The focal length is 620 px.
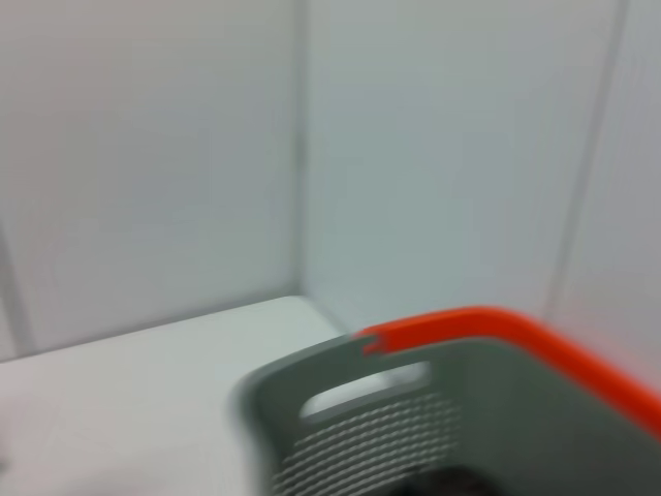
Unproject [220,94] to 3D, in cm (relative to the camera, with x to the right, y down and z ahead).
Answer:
(-12.8, -17.2, 69.1)

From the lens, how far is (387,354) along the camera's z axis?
47.4 cm

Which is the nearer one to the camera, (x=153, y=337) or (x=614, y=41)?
(x=614, y=41)

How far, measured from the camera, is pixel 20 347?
2.370 feet

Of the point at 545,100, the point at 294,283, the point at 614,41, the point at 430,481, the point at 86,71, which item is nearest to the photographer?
the point at 614,41

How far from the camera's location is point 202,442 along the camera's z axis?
61.6 centimetres

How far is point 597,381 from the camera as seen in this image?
0.444 metres

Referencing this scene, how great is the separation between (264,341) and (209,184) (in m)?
0.200

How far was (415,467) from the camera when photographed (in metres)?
0.548

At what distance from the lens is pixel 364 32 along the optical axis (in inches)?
24.16

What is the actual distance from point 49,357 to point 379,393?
0.427 metres

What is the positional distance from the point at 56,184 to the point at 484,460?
50.2 cm

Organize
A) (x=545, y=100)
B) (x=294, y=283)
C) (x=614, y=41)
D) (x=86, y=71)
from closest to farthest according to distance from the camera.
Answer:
(x=614, y=41) → (x=545, y=100) → (x=86, y=71) → (x=294, y=283)

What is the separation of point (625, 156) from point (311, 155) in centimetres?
42.1

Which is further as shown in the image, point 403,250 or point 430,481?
point 403,250

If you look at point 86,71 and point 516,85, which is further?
point 86,71

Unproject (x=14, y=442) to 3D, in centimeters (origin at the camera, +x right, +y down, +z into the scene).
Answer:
(-31.0, 18.5, 60.9)

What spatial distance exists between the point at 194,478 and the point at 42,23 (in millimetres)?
440

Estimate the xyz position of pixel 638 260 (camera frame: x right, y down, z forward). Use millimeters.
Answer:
(200, 7, 419)

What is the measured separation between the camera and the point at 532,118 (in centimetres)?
46.5

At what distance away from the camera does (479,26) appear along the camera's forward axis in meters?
0.487

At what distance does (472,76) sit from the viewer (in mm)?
505

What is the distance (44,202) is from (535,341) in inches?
19.78
